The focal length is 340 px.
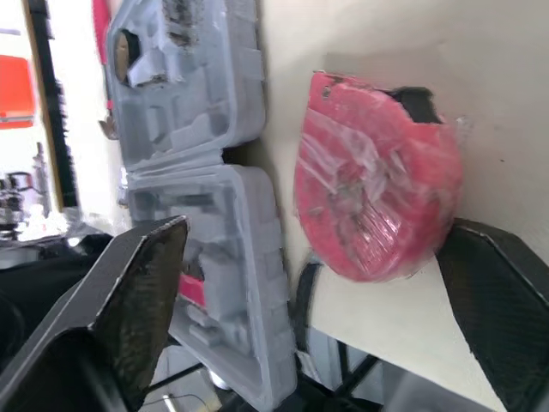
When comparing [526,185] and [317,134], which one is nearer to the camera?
[526,185]

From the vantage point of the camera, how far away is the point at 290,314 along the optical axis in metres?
0.154

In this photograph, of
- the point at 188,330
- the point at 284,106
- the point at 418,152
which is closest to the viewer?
the point at 418,152

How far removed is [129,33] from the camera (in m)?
0.264

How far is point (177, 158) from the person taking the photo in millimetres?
188

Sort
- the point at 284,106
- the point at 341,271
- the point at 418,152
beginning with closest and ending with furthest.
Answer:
the point at 418,152 < the point at 341,271 < the point at 284,106

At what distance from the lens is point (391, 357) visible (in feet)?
0.369

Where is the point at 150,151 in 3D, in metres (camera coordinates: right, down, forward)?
(-0.098, -0.043, 0.267)

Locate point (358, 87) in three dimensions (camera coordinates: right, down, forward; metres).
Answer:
(0.022, -0.031, 0.088)

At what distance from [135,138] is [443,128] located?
252mm

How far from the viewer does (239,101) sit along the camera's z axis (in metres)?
0.137

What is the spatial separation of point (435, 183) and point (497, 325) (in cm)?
3.1

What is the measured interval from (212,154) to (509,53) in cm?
11.7

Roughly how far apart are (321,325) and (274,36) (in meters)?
0.121

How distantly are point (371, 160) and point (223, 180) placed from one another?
0.087 metres

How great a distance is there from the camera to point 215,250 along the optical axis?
178 mm

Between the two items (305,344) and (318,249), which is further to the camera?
(305,344)

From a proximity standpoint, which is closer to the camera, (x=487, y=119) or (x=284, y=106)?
(x=487, y=119)

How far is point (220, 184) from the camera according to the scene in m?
0.162

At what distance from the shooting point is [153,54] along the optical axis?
0.728 feet

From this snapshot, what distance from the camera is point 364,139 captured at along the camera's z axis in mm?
84

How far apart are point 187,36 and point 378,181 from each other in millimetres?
150

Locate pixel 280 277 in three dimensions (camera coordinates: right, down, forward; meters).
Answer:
(0.003, 0.032, 0.149)
